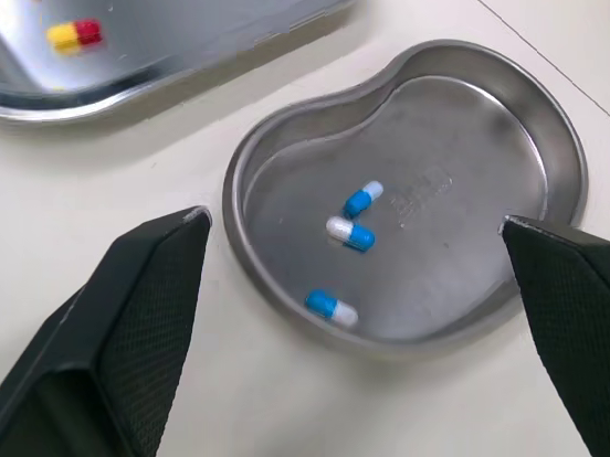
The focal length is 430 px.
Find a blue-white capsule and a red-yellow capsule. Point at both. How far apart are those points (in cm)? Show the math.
Blue-white capsule: pixel (353, 235), depth ≈ 18.3 cm
Red-yellow capsule: pixel (83, 32), depth ≈ 19.3 cm
Gap in the image plane ≈ 15.1 cm
Depth gap = 19.3 - 18.3 = 1.0 cm
Straight-line distance = √(gap in the image plane² + depth gap²) = √(15.1² + 1.0²) = 15.1 cm
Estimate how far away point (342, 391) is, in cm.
15.4
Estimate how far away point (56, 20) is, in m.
0.200
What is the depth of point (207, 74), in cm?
20.5
